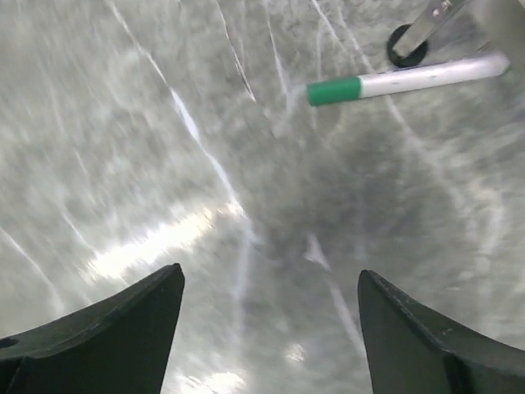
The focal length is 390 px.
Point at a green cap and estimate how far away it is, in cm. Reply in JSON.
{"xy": [345, 89], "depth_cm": 22.0}
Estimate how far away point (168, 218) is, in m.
0.231
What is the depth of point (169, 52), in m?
0.224
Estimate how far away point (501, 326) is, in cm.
24.3
